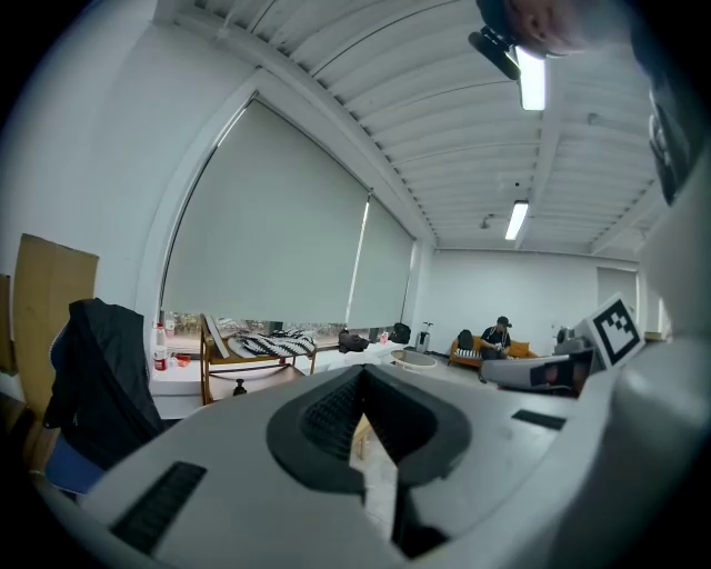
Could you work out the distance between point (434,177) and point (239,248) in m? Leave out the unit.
2.53
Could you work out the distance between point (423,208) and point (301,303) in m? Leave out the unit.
2.74
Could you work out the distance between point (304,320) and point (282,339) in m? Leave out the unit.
0.52
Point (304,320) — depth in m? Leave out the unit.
1.57
